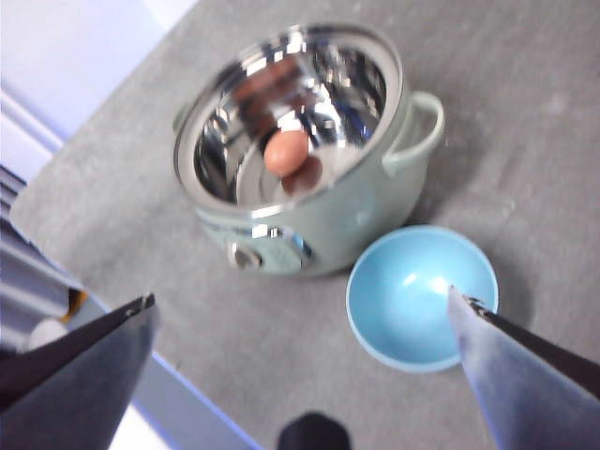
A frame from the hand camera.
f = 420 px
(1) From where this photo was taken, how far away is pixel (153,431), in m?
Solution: Maybe 0.440m.
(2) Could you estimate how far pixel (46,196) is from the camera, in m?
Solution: I'd say 0.739m.
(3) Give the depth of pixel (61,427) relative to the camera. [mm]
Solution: It's roughly 85mm from the lens.
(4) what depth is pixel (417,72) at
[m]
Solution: That's 0.555m.
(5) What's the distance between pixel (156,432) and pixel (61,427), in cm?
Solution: Around 40.7cm.
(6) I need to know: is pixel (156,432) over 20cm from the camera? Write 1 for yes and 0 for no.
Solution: 1
